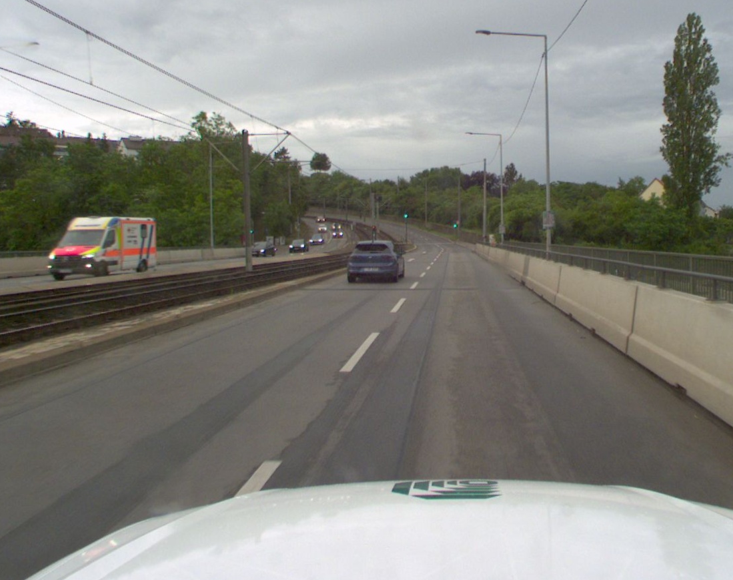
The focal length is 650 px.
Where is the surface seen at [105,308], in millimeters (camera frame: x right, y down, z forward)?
(-6005, 388, 16079)

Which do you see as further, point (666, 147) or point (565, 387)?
point (666, 147)

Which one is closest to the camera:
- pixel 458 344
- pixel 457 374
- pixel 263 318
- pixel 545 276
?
pixel 457 374

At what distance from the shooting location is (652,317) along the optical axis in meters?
7.27

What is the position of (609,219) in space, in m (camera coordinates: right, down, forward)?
(26.43, -7.37, 66.93)

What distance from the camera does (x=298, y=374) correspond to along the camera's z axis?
7646 mm

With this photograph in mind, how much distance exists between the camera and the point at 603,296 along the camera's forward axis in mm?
9715

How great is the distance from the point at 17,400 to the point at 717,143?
3003 inches

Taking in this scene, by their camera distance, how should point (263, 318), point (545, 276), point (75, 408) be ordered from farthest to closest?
point (545, 276), point (263, 318), point (75, 408)

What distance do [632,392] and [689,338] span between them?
0.77 metres

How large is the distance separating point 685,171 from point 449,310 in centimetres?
6630

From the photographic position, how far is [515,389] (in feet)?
21.5

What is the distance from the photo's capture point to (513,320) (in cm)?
1192

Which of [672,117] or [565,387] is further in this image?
[672,117]

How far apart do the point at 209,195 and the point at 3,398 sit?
220 feet

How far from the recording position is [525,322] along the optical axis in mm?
11474

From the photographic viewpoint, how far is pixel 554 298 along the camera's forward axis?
14.1 m

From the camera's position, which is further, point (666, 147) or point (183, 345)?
point (666, 147)

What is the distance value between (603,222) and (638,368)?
70.0 meters

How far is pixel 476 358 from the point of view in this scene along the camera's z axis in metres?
8.17

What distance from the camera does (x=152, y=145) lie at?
79.8 m

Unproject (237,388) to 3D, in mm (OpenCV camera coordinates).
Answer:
(-1281, 985, 7011)

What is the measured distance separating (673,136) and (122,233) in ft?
206
